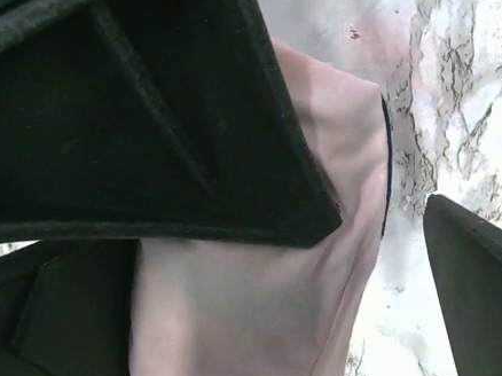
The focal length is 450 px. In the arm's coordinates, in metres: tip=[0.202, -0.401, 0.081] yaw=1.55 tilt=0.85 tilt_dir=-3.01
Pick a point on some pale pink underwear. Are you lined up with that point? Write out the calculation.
Pale pink underwear: at (285, 328)
Where the gripper would land if lowered straight down: (292, 206)
Offset right in the picture ~ 0.007 m
Offset up in the picture ~ -0.025 m
Picture right, in the arm's axes = (cos(yaw), sin(yaw)) = (cos(1.55), sin(1.55)) = (0.021, 1.000)
Picture up, in the arm's axes = (-sin(yaw), cos(yaw)) = (-1.000, 0.021)
Move = offset right * picture right + offset up * picture up = 0.007 * (0.021, 1.000) + (-0.025) * (-1.000, 0.021) = (0.025, 0.006) m
Goal = tip + move = (0.202, -0.401) + (0.025, 0.006) = (0.227, -0.395) m
Length of the move = sqrt(0.025**2 + 0.006**2) = 0.026 m
Lined up (within 0.02 m)? 0.026 >= 0.02, so no
